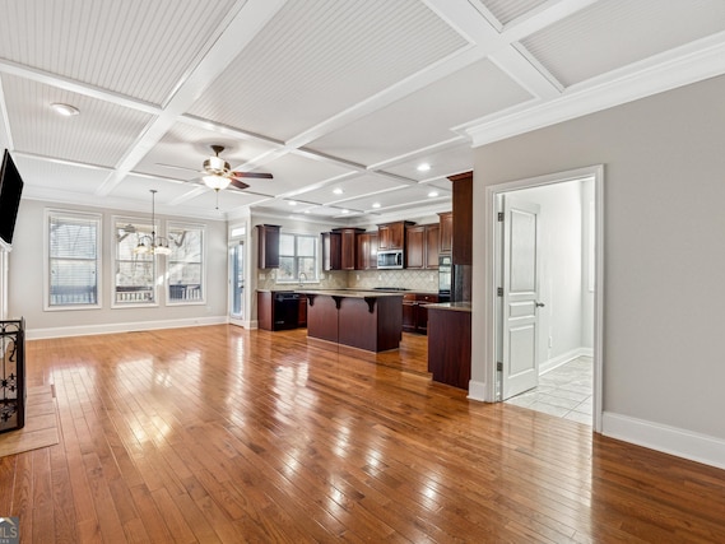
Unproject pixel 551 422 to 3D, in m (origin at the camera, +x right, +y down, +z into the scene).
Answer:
(1.66, 1.34, 3.28)

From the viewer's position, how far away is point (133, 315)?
25.0 feet

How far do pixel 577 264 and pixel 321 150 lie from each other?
14.4 feet

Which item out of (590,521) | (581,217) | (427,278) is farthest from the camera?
(427,278)

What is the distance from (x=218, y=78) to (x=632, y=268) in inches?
141

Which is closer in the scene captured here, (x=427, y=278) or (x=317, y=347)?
(x=317, y=347)

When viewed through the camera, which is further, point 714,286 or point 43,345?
point 43,345

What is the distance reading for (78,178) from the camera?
5.83 metres

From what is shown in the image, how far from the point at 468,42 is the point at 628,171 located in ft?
5.41

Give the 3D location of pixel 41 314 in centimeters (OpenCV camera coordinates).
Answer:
(-613, 80, 654)

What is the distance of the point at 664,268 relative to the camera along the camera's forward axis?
277 cm

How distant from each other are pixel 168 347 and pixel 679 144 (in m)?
6.94

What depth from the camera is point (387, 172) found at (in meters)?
5.57

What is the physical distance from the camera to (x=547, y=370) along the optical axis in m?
5.04

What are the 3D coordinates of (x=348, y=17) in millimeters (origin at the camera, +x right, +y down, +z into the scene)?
(-91, -1543, 2174)

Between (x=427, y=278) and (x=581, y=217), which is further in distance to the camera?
(x=427, y=278)

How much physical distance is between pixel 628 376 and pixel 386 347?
3.66 m

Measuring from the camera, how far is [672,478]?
238cm

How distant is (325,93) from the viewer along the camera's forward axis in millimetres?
3087

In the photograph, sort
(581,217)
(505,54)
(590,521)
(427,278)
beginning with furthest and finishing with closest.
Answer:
(427,278)
(581,217)
(505,54)
(590,521)

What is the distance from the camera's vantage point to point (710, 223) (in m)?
2.60

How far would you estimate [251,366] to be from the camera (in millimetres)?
4950

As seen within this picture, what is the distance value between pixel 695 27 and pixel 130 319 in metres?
9.21
